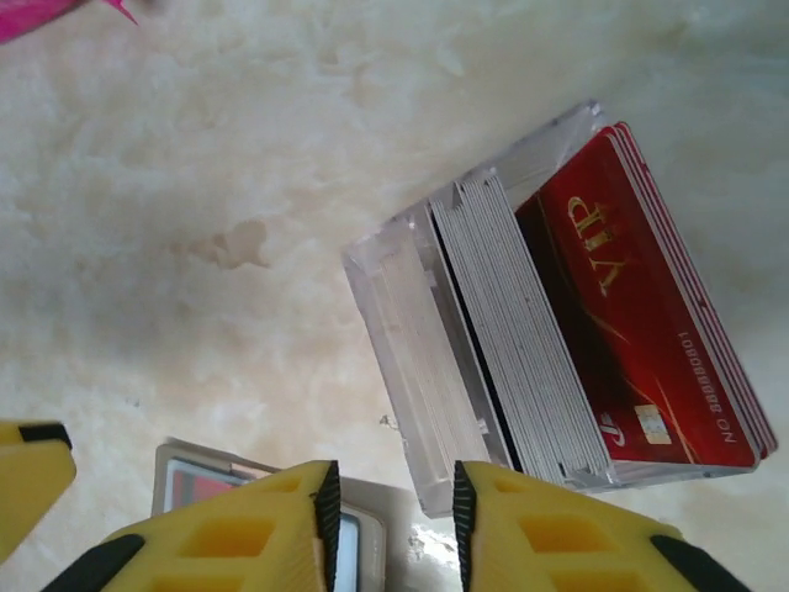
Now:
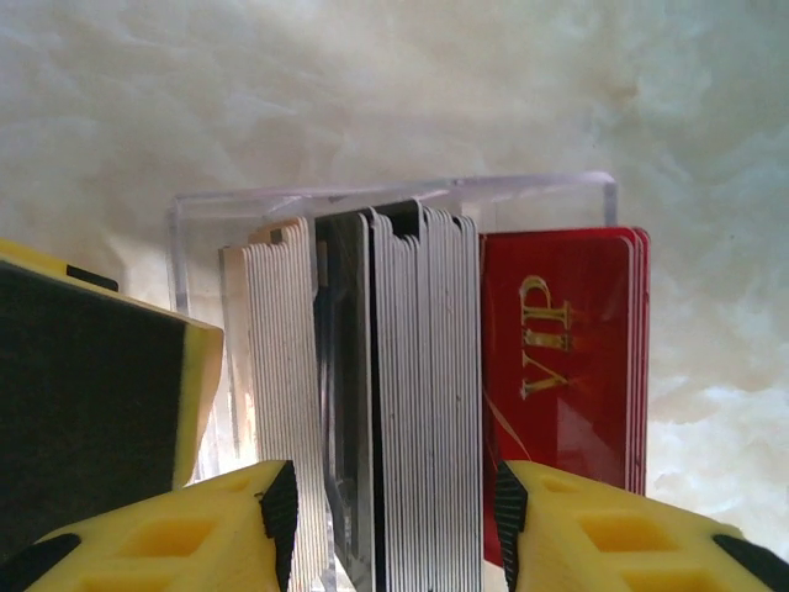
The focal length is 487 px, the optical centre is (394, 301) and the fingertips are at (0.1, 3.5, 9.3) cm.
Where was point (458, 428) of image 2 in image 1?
[535, 321]
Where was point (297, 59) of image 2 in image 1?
[412, 147]
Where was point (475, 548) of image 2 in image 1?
[587, 421]
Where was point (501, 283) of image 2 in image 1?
[556, 215]
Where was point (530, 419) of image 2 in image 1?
[617, 310]
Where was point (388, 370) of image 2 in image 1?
[470, 296]
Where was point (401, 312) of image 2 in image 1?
[466, 255]
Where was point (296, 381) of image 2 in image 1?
[430, 332]
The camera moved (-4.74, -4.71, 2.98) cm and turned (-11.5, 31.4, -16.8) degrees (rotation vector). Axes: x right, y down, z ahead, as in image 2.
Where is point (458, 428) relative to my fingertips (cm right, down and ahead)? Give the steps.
In image 1: (535, 321)
Lens distortion: small
Corrected for the turn = (535, 321) rotated by (11.5, -31.4, 16.8) degrees = (267, 222)
Parallax in y = 222 − 428 = -206 px
Pixels from centre = 222 − 301 = -79 px
Depth = (focal length × move down − pixels from centre × move ahead) ÷ parallax = (487 × (-4.71) − (-79) × 2.98) ÷ (-206) = (-2293.77 − (-235.42)) ÷ (-206) = -2058.35 ÷ (-206) = 10.0 cm
Right of the camera = (x − centre x) × depth ÷ focal length = (458 − 394) × 10.0 ÷ 487 = 1.3 cm
Down from the camera = (y − centre y) × depth ÷ focal length = (428 − 301) × 10.0 ÷ 487 = 2.6 cm
From the fingertips = (right, down, depth) − fingertips = (1.3, 2.6, 10.0) − (0.1, 3.5, 9.3) = (1.2, -0.9, 0.7) cm
Between the fingers? maybe
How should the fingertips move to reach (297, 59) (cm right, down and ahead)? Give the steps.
In image 1: (412, 147)
Lens distortion: small
Corrected for the turn = (412, 147) rotated by (11.5, -31.4, 16.8) degrees = (187, -27)
Parallax in x = 187 − 297 = -110 px
Pixels from centre = 187 − 394 = -207 px
Depth = (focal length × move right − pixels from centre × move ahead) ÷ parallax = (487 × (-4.74) − (-207) × 2.98) ÷ (-110) = (-2308.38 − (-616.86)) ÷ (-110) = -1691.52 ÷ (-110) = 15.4 cm
Right of the camera = (x − centre x) × depth ÷ focal length = (297 − 394) × 15.4 ÷ 487 = -3.1 cm
Down from the camera = (y − centre y) × depth ÷ focal length = (59 − 301) × 15.4 ÷ 487 = -7.7 cm
From the fingertips = (right, down, depth) − fingertips = (-3.1, -7.7, 15.4) − (0.1, 3.5, 9.3) = (-3.2, -11.2, 6.1) cm
Between the fingers? no
